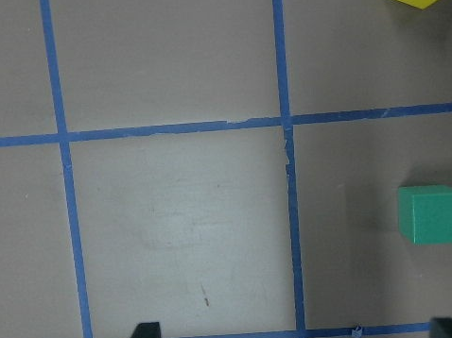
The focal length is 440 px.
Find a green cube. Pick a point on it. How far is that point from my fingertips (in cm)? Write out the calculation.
Where the fingertips would meet: pixel (291, 329), depth ≈ 16.0 cm
Green cube: pixel (430, 213), depth ≈ 41.7 cm
Ahead = object depth - fingertip depth = 41.7 - 16.0 = 25.7 cm
Right of the fingertips ≈ 15.2 cm
Down from the fingertips ≈ -1.8 cm
Total distance = √(ahead² + right² + down²) = √(25.7² + 15.2² + (-1.8)²) = 29.9 cm
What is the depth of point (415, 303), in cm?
48.1
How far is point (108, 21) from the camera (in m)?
0.45
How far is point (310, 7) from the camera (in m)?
0.45
